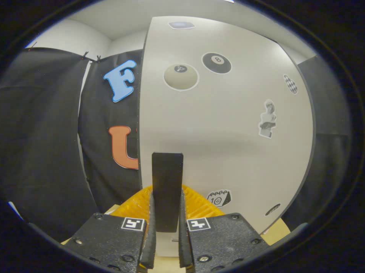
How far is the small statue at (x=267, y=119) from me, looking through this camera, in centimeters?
It's roughly 15.4 centimeters from the lens.
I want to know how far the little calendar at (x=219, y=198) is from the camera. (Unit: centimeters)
Maybe 16.2 centimeters.
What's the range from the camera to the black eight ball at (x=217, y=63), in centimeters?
15.0 centimeters, roughly.
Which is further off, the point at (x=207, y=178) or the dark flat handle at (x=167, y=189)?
the point at (x=207, y=178)
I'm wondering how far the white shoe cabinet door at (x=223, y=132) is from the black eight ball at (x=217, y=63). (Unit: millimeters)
Somewhere around 120 millimeters.
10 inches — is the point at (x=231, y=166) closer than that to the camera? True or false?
true
